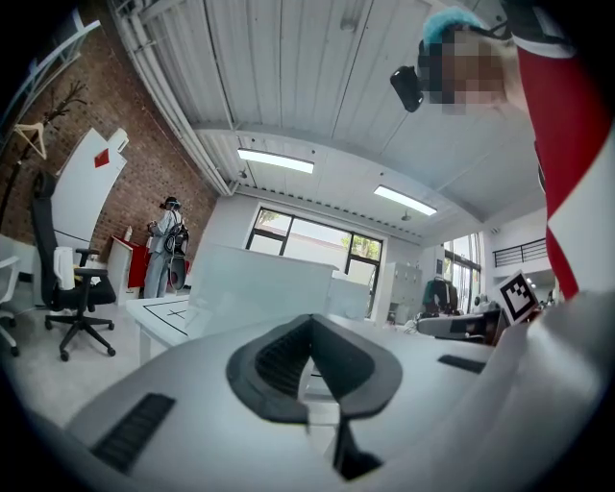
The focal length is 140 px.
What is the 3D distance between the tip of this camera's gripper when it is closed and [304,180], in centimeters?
294.8

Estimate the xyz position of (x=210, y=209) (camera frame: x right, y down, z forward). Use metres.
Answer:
(-2.337, -0.893, 3.069)

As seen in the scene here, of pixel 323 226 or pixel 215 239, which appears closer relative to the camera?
pixel 215 239

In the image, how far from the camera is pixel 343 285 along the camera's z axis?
1.149 ft

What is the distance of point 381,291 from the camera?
322.3 centimetres

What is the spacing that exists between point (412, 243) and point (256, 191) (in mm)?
4491

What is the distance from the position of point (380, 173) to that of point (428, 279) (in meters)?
3.53

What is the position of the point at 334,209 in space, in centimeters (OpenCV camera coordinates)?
(66.4, -88.5, 347.1)

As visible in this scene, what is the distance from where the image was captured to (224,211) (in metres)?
3.21

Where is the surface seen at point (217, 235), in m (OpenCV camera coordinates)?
(-2.104, -0.234, 3.068)

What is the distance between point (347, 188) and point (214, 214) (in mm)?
3104

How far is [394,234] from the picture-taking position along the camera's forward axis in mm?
3548

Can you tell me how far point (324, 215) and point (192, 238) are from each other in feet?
10.16

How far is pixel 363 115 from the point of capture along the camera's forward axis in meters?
1.27

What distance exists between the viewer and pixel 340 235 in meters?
3.73

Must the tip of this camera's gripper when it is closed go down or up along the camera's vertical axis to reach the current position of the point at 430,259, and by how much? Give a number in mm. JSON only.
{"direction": "down", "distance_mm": 375}

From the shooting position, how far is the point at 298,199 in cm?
341.4

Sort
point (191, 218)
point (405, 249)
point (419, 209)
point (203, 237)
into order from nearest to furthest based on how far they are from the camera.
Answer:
point (419, 209) < point (191, 218) < point (203, 237) < point (405, 249)

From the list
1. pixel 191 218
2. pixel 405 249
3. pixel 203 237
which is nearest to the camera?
pixel 191 218

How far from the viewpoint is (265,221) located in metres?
3.57

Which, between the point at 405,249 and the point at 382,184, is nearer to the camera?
the point at 382,184

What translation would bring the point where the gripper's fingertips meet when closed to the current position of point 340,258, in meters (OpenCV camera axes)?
(0.822, 0.278, 3.496)

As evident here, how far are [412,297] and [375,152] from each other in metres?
3.16

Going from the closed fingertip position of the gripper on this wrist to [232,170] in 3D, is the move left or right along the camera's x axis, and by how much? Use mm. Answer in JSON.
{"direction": "left", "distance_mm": 1696}

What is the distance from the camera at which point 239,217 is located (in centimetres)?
324.3

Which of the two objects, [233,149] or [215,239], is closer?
[233,149]

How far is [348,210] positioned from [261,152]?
238.9 cm
